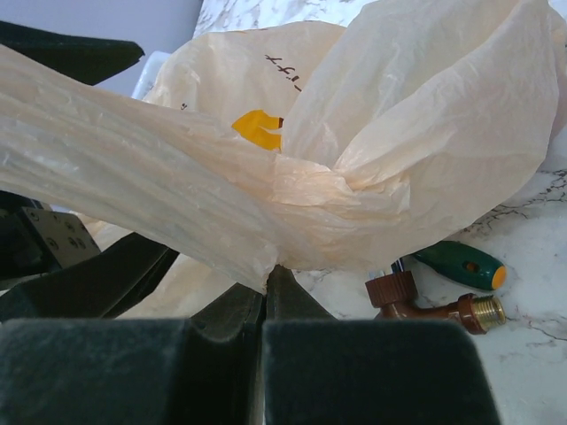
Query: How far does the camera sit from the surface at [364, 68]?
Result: 16.4 centimetres
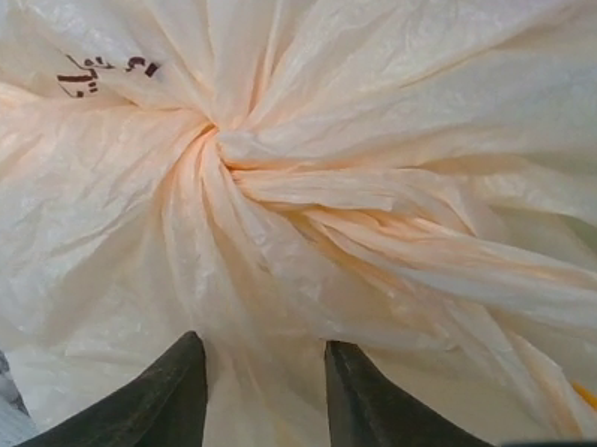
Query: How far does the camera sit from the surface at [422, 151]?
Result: 12.3 centimetres
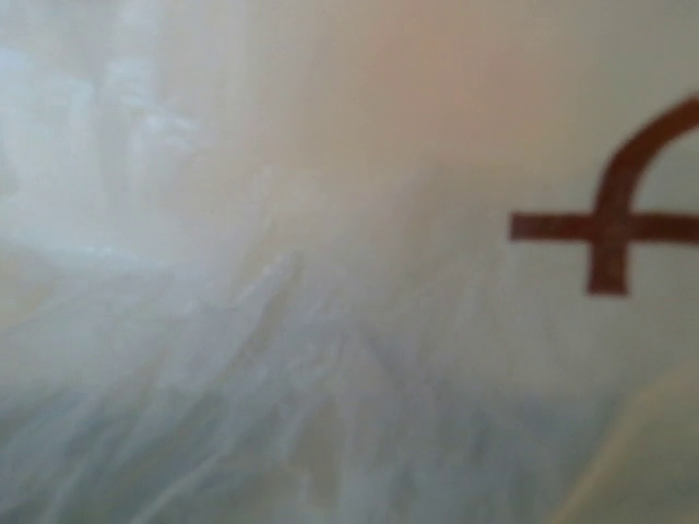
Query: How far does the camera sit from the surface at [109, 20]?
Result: 22.2 centimetres
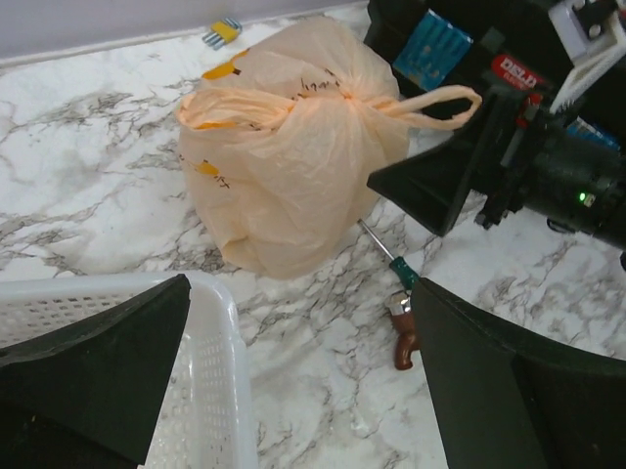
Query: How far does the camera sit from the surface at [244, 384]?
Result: 30.1 centimetres
